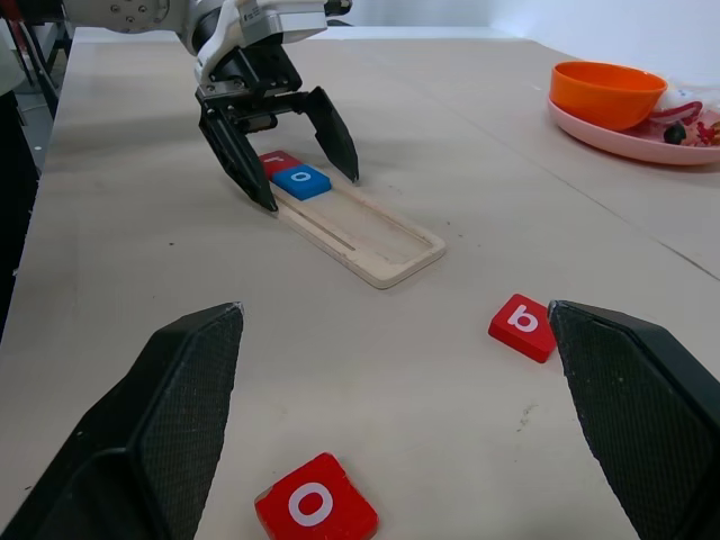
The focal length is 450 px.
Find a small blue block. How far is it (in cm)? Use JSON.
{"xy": [300, 180], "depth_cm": 30.9}
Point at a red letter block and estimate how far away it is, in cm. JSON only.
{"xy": [521, 325], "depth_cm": 21.4}
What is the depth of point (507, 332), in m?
0.210
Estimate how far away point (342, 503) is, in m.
0.143
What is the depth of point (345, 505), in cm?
14.2
